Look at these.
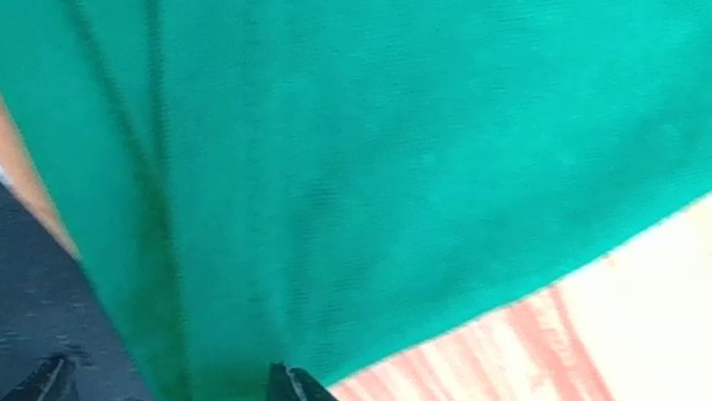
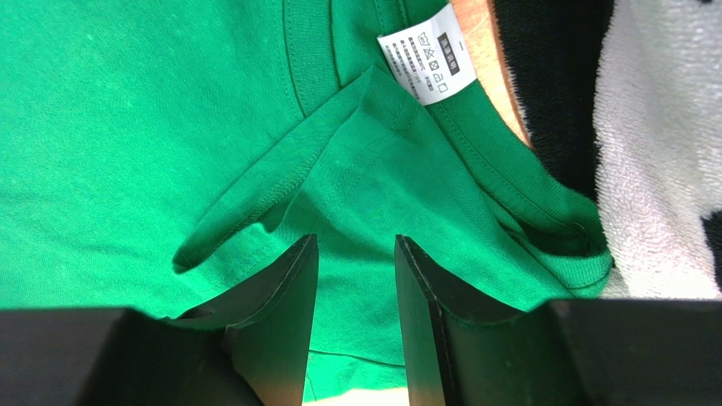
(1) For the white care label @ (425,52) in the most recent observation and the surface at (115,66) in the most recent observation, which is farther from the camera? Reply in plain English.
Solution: Looks like the surface at (115,66) in the most recent observation.
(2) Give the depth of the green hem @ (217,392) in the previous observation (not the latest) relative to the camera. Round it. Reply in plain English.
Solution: That's 6 inches.
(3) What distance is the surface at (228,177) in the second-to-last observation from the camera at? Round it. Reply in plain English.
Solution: 5 inches from the camera.
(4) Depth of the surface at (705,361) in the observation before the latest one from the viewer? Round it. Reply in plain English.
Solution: Estimated at 9 inches.
